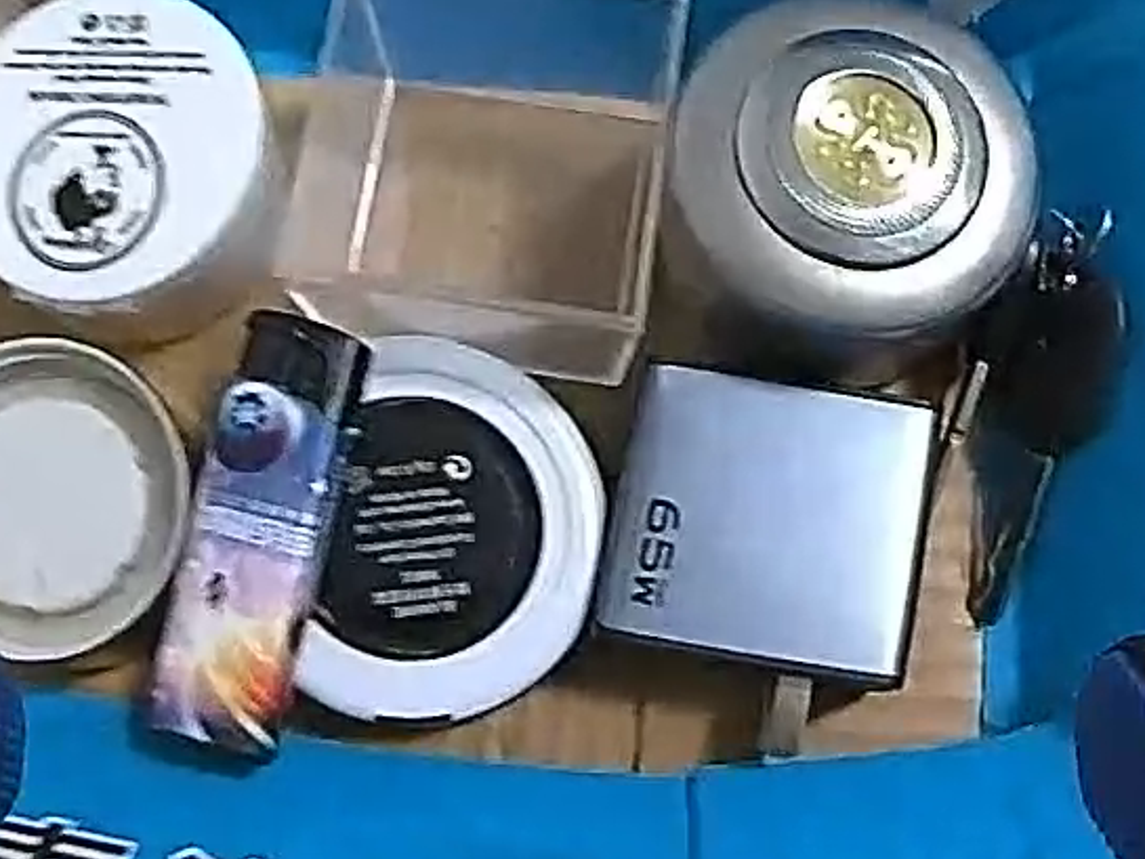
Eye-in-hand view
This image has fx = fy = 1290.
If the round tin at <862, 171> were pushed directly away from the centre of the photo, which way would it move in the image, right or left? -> right
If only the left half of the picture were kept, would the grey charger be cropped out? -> yes
